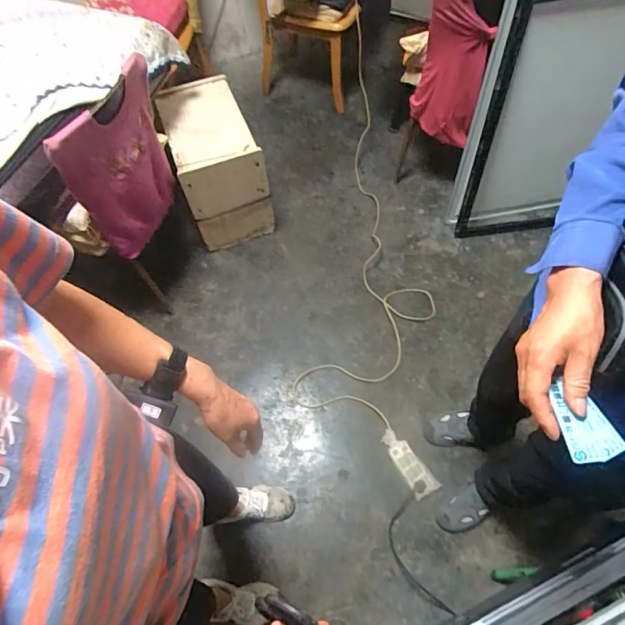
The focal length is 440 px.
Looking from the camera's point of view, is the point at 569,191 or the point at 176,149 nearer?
the point at 569,191

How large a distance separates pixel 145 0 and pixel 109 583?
2.053 m

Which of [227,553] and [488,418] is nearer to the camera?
[488,418]

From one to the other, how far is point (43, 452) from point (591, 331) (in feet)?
1.617

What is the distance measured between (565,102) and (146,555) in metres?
1.762

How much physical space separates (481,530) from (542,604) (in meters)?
0.755

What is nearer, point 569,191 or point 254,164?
point 569,191

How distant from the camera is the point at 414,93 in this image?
155.7 cm

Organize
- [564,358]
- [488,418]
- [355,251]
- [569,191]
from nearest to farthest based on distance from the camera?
[564,358] → [569,191] → [488,418] → [355,251]

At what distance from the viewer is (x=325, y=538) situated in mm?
1346

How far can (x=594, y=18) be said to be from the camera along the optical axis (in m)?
1.230

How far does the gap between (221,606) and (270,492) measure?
0.316m

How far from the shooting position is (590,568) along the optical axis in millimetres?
666

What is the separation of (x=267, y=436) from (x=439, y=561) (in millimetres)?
637

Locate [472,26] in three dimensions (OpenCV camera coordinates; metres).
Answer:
(0.464, -0.829, 1.282)

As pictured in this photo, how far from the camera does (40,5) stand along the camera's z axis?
1304mm

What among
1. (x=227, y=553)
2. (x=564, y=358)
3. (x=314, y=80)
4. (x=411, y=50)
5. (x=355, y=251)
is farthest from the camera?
(x=314, y=80)

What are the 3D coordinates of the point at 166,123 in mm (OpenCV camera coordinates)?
(-497, -641, 1506)

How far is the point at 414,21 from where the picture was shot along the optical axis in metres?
1.462

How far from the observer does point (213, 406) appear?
585mm

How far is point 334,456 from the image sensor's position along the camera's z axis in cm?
144.0

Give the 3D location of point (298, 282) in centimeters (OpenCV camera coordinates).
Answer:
(-5.4, -11.4, 166.3)

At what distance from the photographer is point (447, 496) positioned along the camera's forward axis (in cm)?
135.5
